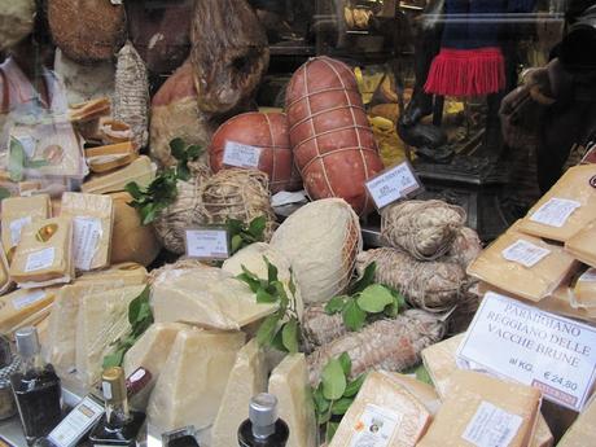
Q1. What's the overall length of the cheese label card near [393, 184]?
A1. Measured along its longest side, the cheese label card near [393, 184] is about 0.09 metres.

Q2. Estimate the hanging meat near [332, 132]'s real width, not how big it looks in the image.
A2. The true width of the hanging meat near [332, 132] is 0.17 metres.

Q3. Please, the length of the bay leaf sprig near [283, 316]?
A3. Judging from the image, the bay leaf sprig near [283, 316] is about 0.16 metres long.

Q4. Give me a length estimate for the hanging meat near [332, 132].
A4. At full length, the hanging meat near [332, 132] measures close to 0.34 metres.

